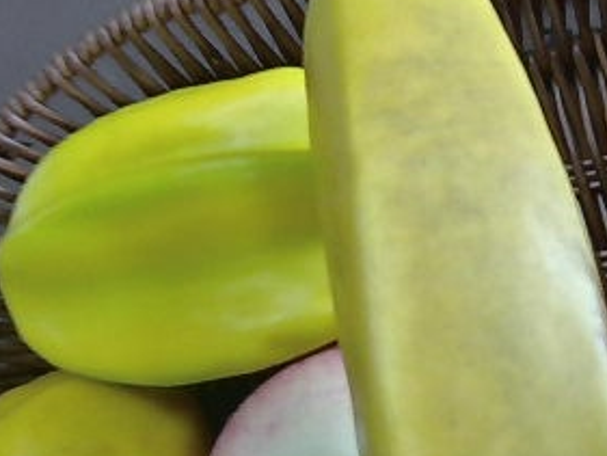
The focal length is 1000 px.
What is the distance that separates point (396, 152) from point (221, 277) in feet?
0.346

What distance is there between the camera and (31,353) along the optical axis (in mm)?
284

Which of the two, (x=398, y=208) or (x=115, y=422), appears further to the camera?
(x=115, y=422)

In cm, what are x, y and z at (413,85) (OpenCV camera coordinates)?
(1.3, -1.7, 12.1)

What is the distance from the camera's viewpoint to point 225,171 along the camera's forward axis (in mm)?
212

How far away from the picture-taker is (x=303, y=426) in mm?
200

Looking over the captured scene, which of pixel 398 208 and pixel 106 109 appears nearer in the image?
pixel 398 208

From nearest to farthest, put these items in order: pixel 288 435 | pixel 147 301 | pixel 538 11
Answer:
pixel 288 435
pixel 147 301
pixel 538 11

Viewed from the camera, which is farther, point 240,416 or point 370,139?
point 240,416

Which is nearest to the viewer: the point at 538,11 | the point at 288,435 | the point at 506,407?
the point at 506,407

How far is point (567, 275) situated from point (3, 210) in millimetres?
190

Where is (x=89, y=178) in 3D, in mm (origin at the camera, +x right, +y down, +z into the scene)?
(-46, -11, 225)

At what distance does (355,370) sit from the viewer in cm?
11.6

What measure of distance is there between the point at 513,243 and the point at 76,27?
0.736 feet

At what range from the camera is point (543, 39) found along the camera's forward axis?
0.814 feet

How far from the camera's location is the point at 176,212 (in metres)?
0.216

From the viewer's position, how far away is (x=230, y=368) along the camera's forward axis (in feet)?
0.721

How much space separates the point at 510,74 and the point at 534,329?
0.116ft

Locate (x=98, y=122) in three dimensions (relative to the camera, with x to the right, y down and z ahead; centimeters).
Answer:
(-4.8, -2.5, 24.4)

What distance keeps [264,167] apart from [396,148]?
9.5cm

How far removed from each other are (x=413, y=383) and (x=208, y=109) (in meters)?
0.132

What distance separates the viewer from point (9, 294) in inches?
9.48

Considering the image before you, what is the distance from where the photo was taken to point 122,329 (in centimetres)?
22.4
